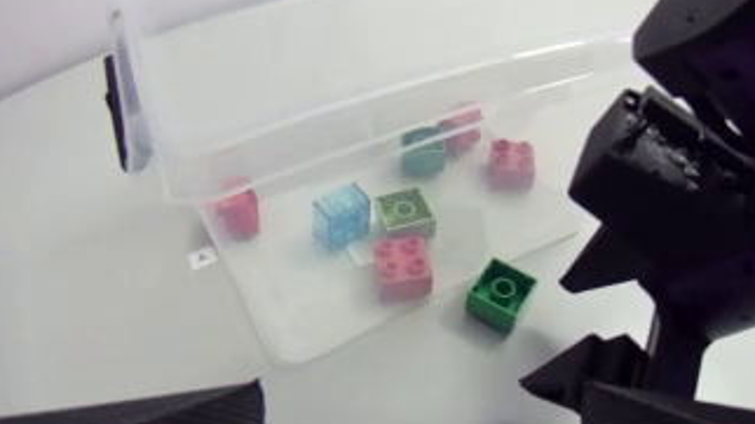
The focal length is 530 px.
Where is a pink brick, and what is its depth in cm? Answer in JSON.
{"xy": [404, 270], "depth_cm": 31.2}
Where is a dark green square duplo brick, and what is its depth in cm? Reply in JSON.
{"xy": [498, 296], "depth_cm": 30.5}
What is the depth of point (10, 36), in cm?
43.0
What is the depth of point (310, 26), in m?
0.302
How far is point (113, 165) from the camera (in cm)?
39.2
